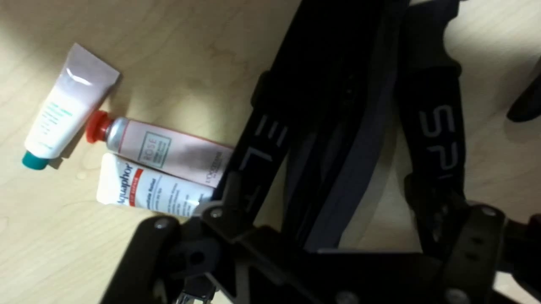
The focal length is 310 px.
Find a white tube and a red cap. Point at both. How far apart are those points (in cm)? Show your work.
White tube: pixel (87, 78), depth ≈ 15.6 cm
Red cap: pixel (100, 121), depth ≈ 15.5 cm
Difference in the image plane ≈ 2.3 cm
Depth difference = 15.6 - 15.5 = 0.1 cm
Straight-line distance = √(difference in the image plane² + depth difference²) = √(2.3² + 0.1²) = 2.3 cm
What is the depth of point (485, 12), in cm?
15.1
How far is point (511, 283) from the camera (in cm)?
21.2
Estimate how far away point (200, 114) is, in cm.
16.8
